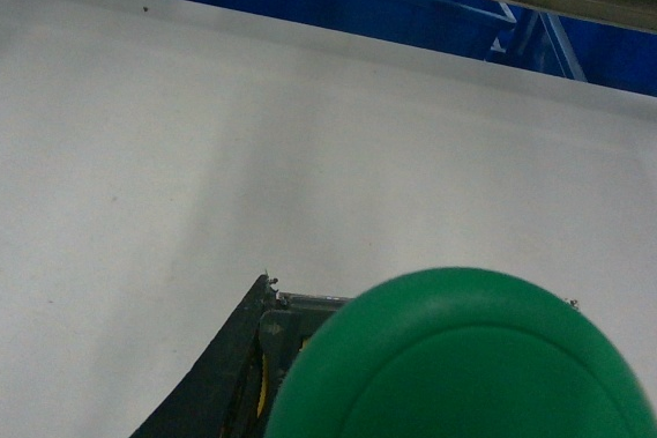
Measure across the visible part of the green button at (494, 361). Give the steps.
Real span: about 4.6 cm
Edge pixels: (295, 361), (625, 361)
Span in the image = 625 - 295 = 330 px
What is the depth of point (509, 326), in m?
0.060
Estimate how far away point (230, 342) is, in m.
0.076
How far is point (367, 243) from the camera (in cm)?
28.6
